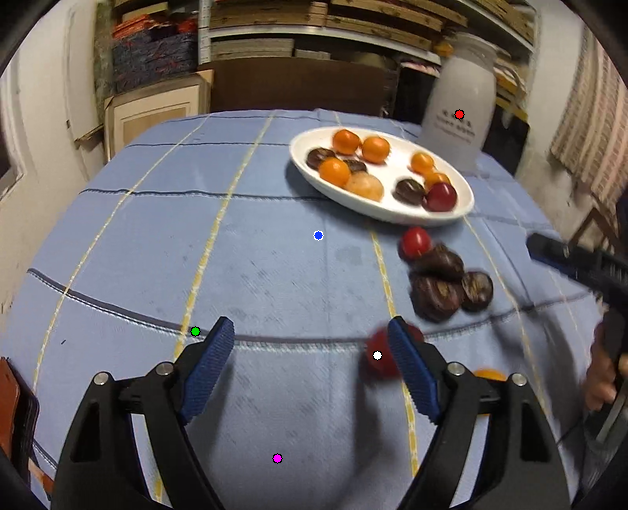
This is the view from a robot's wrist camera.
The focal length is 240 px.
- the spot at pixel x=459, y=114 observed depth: 0.324 meters
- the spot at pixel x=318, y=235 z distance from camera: 0.230 meters
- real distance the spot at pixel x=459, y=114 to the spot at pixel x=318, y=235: 0.375 meters
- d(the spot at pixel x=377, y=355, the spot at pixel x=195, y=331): 0.125 meters
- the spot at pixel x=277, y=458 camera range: 0.103 meters
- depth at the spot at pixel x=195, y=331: 0.154 meters
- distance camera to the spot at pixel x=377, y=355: 0.135 meters
